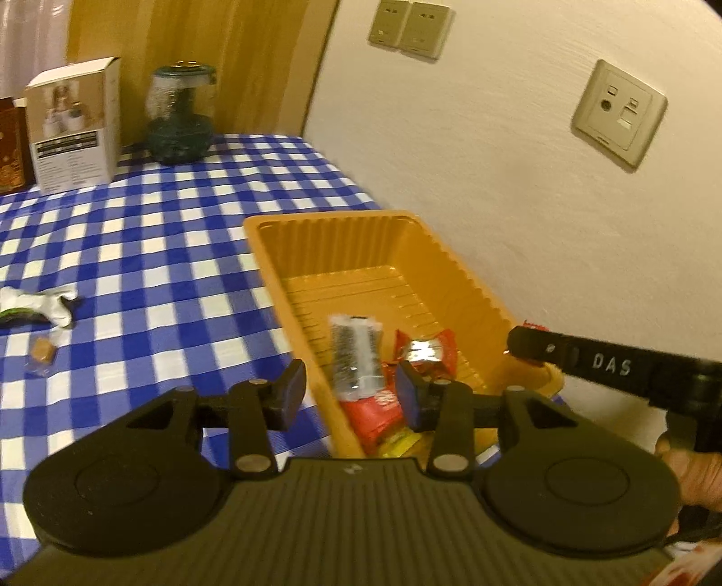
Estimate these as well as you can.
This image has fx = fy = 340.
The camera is 244 mm above the table.
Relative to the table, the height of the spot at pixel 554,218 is 149 mm.
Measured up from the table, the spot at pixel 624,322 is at 120 mm.
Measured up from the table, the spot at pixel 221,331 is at 0 mm.
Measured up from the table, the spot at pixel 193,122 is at 72 mm.
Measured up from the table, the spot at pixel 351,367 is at 25 mm.
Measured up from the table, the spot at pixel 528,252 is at 98 mm.
